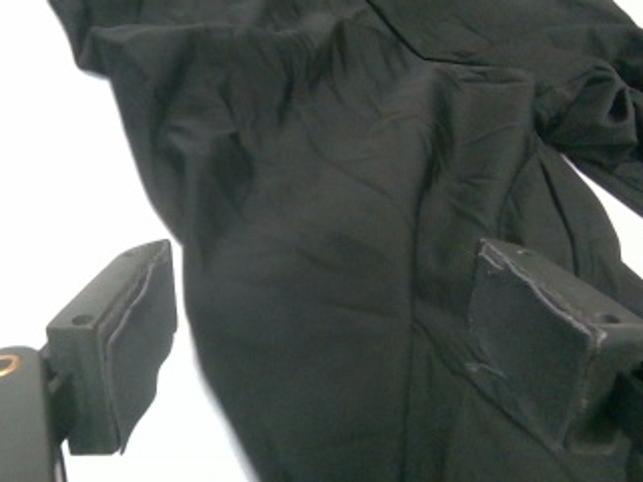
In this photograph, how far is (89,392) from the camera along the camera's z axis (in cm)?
6.5

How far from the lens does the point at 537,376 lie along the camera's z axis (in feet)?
0.263

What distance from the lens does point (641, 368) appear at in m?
0.071

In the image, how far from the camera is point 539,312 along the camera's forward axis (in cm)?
7.9

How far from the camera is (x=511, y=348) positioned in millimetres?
87

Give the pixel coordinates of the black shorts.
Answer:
[336,201]

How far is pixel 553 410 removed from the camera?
2.99 inches

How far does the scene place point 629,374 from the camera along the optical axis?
0.229 feet

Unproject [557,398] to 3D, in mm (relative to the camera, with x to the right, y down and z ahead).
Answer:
(38, 26, 75)

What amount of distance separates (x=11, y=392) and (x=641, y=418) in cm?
8.9

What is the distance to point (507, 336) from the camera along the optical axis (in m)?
0.088

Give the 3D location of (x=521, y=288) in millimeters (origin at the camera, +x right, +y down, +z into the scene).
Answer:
(37, 9, 84)
